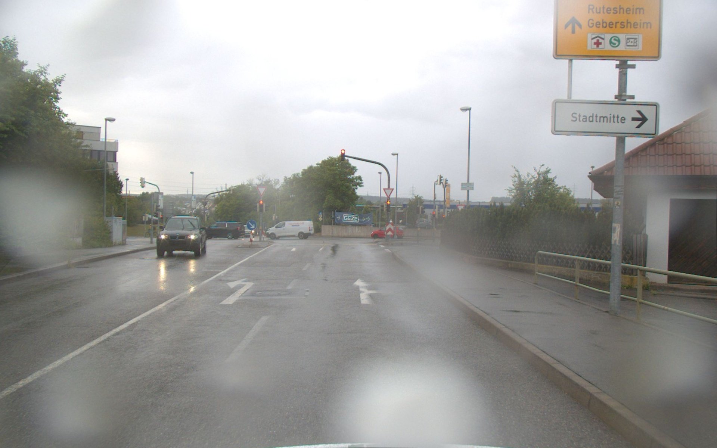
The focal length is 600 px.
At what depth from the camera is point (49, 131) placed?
26497mm

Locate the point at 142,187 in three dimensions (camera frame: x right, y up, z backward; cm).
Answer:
(-2362, 334, -6420)

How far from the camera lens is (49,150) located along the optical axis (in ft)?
89.6

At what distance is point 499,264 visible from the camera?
1811 centimetres

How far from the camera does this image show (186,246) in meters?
25.1

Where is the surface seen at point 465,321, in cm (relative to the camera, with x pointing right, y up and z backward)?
(155, -146, -920)

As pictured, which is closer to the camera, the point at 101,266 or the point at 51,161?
the point at 101,266

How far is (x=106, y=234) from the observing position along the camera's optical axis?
109ft

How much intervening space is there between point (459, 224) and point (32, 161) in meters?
19.2

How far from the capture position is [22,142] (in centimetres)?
2685

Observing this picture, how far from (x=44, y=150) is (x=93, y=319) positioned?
22.6 m

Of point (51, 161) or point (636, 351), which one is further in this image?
point (51, 161)

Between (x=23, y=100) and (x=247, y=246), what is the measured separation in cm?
1334

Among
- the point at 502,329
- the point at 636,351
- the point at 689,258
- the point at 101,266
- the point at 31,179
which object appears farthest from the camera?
the point at 31,179

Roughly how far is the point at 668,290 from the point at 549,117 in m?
7.82

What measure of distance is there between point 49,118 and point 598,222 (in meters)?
26.0

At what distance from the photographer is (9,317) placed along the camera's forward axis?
8.11m

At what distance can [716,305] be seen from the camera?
11.8 meters

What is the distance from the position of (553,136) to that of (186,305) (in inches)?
267

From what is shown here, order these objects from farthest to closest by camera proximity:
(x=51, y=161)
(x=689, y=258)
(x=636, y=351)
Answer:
1. (x=51, y=161)
2. (x=689, y=258)
3. (x=636, y=351)

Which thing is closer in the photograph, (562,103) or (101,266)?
(562,103)

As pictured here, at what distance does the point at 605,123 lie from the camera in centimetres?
898

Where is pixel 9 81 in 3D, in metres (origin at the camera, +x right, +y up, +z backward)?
(-16.31, 6.07, -27.74)
